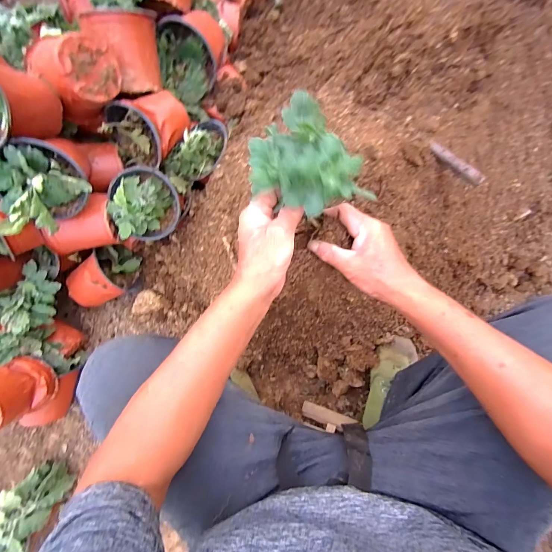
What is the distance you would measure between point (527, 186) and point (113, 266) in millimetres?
902

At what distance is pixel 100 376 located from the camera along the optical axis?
32.9 cm

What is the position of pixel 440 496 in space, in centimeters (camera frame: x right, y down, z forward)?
(17.8, 23.8, 31.9)

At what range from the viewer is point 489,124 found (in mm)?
515

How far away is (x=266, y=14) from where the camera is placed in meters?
0.670

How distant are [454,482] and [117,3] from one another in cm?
82.0

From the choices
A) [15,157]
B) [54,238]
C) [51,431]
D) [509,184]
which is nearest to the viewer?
[15,157]

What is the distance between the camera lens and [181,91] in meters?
0.614

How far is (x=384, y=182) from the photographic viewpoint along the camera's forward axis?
1.495 feet

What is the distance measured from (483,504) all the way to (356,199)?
0.411 metres

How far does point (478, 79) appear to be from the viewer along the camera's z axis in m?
0.452

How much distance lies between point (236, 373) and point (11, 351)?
1.366 feet

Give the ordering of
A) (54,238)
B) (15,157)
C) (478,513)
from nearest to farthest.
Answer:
(478,513), (15,157), (54,238)

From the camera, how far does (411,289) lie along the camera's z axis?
0.307m

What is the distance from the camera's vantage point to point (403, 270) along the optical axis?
0.316 m

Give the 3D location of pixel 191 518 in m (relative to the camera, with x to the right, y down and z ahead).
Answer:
(-0.098, 0.283, 0.345)

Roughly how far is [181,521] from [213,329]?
0.242 meters

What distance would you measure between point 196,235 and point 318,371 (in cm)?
39.3

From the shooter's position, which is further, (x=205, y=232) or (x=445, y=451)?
(x=205, y=232)

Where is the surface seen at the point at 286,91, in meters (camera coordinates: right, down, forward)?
(0.022, -0.375, 0.600)

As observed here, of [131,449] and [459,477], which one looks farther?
[459,477]

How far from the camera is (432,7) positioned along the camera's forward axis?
44.1 centimetres
